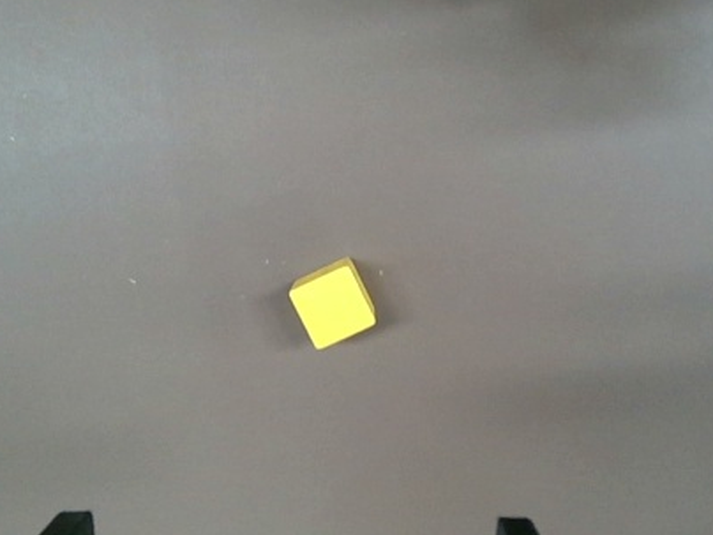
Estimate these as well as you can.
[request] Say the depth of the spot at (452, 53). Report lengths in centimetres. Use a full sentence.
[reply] In camera coordinates, the spot at (452, 53) has a depth of 52.0 centimetres.
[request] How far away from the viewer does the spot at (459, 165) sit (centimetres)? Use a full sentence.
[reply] The spot at (459, 165) is at a depth of 53.2 centimetres.
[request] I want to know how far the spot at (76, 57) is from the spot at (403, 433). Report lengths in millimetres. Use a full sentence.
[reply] The 3D distance between the spot at (76, 57) and the spot at (403, 433) comes to 395 millimetres.
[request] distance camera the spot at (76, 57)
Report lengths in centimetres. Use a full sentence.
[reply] The distance from the camera to the spot at (76, 57) is 52.5 centimetres.
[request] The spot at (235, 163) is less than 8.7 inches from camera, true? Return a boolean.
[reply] False
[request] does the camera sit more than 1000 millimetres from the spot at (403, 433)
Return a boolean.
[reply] False
